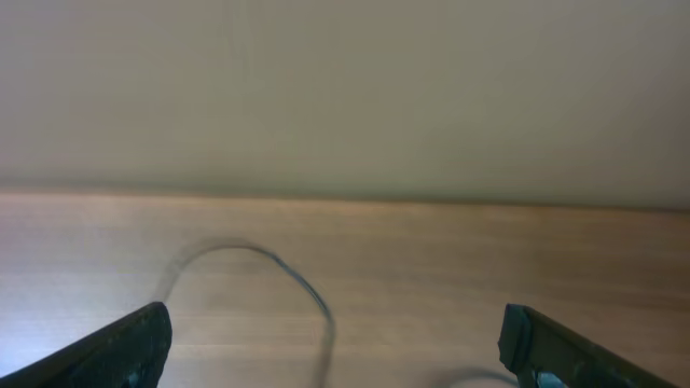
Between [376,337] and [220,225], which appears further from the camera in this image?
[220,225]

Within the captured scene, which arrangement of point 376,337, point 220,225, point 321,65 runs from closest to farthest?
point 321,65
point 376,337
point 220,225

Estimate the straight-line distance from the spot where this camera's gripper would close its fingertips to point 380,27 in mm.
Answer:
241

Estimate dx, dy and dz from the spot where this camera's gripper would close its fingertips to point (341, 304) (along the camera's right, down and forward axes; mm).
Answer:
(0, 77, 256)

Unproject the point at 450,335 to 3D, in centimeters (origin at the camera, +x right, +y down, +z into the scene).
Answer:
(10.6, 13.9, 34.1)

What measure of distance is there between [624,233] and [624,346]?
0.151m

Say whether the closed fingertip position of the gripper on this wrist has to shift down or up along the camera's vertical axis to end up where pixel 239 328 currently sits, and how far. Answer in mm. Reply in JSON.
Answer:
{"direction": "down", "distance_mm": 92}

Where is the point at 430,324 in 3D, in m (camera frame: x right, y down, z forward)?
(0.088, 0.131, 0.346)

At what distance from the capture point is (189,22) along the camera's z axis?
0.262 meters

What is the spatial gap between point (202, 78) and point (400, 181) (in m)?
0.241

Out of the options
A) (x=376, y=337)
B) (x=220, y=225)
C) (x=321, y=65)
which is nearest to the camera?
(x=321, y=65)

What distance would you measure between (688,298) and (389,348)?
13.64 inches

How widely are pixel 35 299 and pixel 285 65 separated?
1.059 feet

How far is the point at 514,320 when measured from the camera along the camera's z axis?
0.302 ft

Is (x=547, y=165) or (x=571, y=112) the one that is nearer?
(x=571, y=112)

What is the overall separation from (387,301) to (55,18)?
367mm

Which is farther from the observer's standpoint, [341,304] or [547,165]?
[547,165]

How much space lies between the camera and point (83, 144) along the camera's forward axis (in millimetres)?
360

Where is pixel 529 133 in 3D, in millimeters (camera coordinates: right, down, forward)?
(196, -63, 362)

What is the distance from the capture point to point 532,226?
429 mm

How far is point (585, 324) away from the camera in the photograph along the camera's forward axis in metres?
0.358

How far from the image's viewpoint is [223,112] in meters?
0.333

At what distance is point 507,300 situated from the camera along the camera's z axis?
36.8 centimetres

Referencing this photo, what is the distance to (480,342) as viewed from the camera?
0.340 metres

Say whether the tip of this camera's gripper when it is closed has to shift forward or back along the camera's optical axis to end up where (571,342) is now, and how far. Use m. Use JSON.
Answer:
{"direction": "back", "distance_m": 0.024}

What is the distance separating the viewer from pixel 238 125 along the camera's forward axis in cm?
34.5

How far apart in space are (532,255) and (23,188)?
1.957ft
